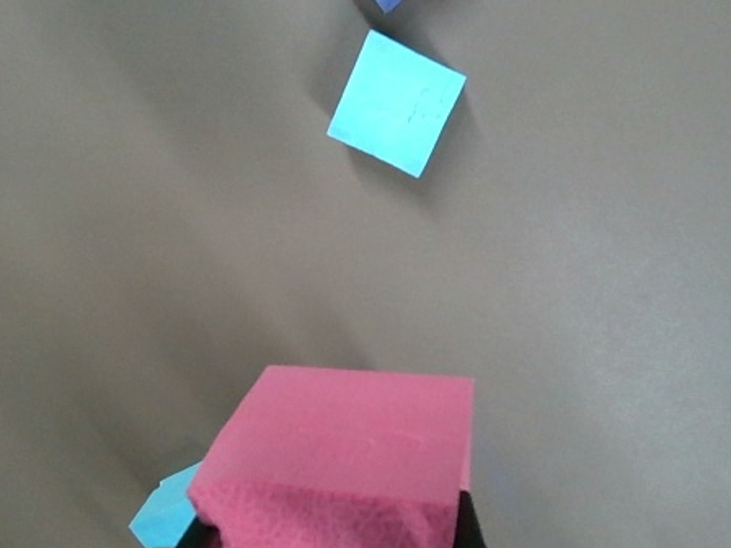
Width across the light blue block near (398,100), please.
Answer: roughly 2.3 inches
